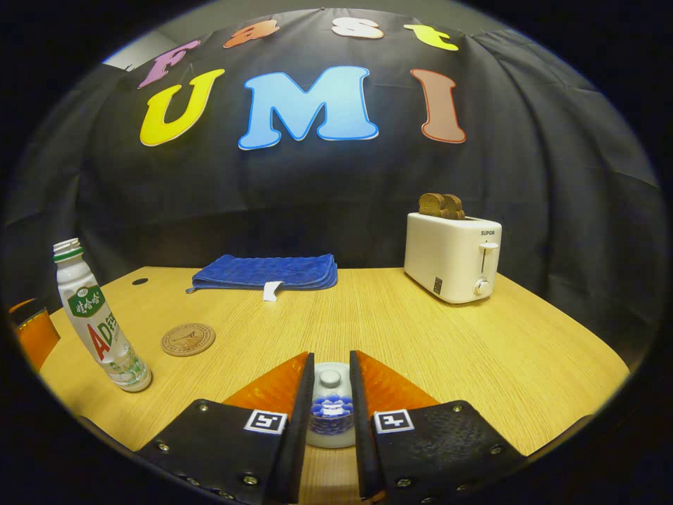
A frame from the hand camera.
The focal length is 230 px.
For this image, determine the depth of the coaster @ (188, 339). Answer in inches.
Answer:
9.4in
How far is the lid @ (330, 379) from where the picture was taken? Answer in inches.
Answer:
4.6in
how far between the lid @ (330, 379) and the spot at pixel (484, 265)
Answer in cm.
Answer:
33.4cm
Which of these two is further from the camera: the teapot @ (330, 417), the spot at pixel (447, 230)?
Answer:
the spot at pixel (447, 230)
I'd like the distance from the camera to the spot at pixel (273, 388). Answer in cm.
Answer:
9.4cm
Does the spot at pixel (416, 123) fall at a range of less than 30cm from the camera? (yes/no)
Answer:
no
